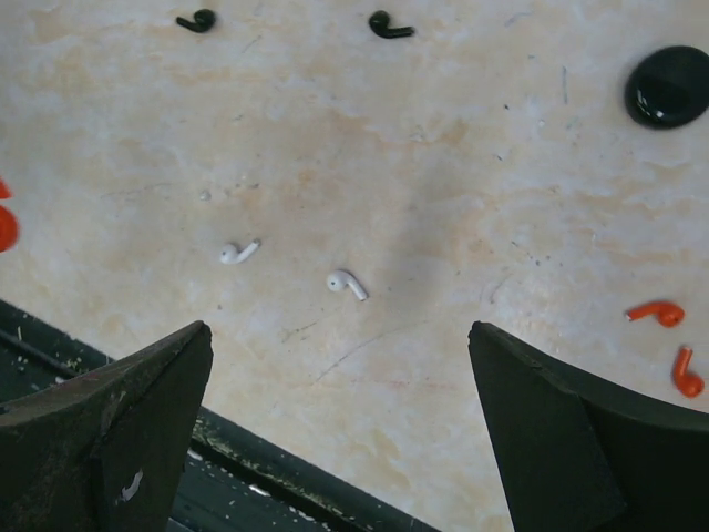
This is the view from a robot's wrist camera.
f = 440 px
Estimate how far from the lens the spot at pixel (x=29, y=257) is. Reply in plain English. It's 384 mm away.
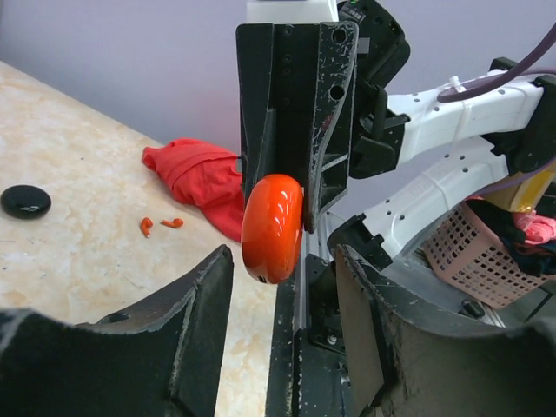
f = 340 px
Estimate how far from the lens the spot at pixel (x=139, y=241) is. Reply in plain English. It's 459 mm away.
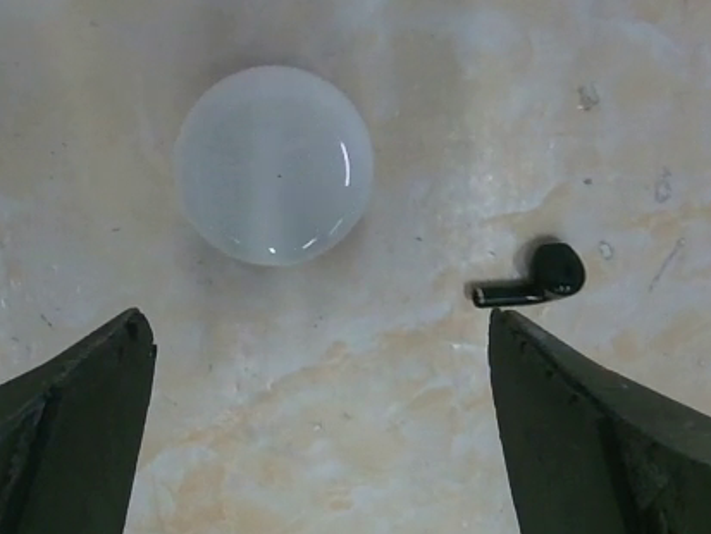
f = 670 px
Estimate how far from the lens the spot at pixel (x=400, y=54) is. Reply in plain English. It's 176 mm away.
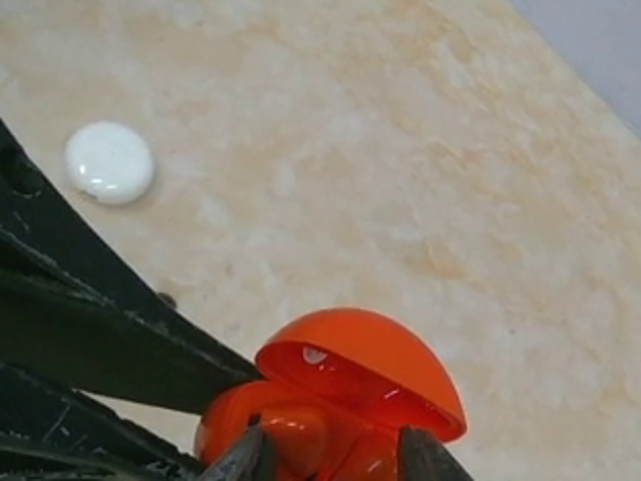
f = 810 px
Estimate how far from the lens the spot at pixel (x=252, y=320) is. Reply in plain English. It's 471 mm away.
